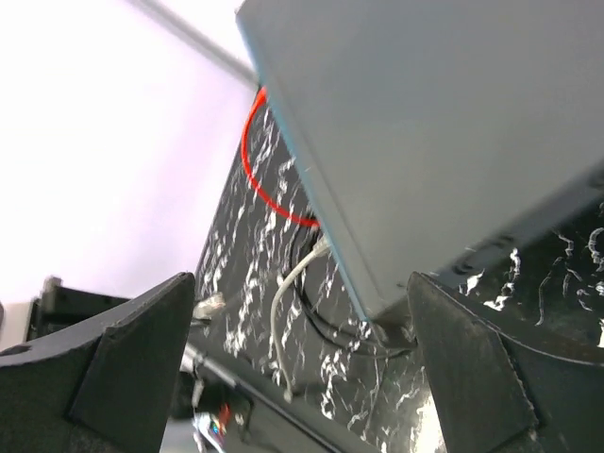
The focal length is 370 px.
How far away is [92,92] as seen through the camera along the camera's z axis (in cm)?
79.0

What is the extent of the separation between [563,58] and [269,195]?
689mm

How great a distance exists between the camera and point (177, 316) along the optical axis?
0.417 feet

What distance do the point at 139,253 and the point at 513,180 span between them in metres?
0.89

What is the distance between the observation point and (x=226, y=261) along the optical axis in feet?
2.88

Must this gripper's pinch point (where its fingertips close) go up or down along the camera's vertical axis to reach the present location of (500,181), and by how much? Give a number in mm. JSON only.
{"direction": "up", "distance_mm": 45}

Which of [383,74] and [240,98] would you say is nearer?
[383,74]

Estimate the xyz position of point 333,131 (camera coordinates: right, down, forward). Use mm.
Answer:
(22, -78, 292)

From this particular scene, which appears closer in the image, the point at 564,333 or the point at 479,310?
the point at 479,310

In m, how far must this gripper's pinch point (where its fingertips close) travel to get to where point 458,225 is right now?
0.10

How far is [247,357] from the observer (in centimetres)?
73.3

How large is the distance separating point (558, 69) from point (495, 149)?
4.7cm

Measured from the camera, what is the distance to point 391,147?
0.814 feet

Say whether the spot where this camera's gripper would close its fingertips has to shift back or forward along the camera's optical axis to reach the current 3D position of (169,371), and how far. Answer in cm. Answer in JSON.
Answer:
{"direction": "back", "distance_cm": 3.0}

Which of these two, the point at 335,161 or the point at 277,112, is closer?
the point at 335,161

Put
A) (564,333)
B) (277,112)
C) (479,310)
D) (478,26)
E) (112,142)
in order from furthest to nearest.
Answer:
(112,142), (564,333), (277,112), (478,26), (479,310)

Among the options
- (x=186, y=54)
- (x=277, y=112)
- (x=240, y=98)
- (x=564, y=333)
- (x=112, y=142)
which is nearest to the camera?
(x=277, y=112)

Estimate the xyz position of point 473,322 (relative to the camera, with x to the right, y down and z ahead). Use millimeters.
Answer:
(42, 23, 93)

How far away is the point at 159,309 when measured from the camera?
0.367 feet

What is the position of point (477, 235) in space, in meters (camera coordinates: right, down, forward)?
(0.090, 0.003, 0.194)

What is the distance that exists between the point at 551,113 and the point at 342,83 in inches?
6.36

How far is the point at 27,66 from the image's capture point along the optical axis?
27.90 inches

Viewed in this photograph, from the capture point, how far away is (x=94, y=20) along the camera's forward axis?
0.77 meters

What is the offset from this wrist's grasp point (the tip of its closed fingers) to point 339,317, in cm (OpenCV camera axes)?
(5.7, 12.4, 46.2)

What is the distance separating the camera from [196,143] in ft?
3.17

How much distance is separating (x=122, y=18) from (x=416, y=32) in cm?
80.3

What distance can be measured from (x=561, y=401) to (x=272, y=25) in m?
0.43
